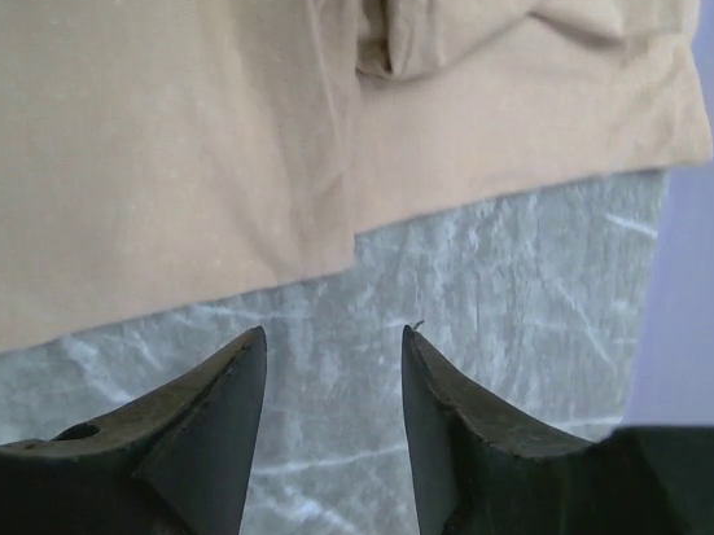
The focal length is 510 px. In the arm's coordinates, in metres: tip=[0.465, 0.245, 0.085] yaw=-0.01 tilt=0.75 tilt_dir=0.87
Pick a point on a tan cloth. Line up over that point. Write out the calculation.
Tan cloth: pixel (153, 139)
Going straight down, the gripper lands at: (251, 278)
Gap right in the image ≈ -0.031 m
Gap up in the image ≈ 0.055 m
Image right, in the arm's axes = (cos(yaw), sin(yaw)) = (cos(-0.01), sin(-0.01)) = (1.000, -0.010)
Image up, in the arm's axes = (-sin(yaw), cos(yaw)) = (0.010, 1.000)
Move = gap right * image right + gap up * image up = -0.031 * (1.000, -0.010) + 0.055 * (0.010, 1.000) = (-0.030, 0.055) m
Target = tip + move = (0.465, 0.245) + (-0.030, 0.055) = (0.435, 0.300) m
Distance to move = sqrt((-0.030)^2 + 0.055^2) = 0.063 m
Lined up before moving (within 0.02 m)? 0.063 >= 0.02, so no
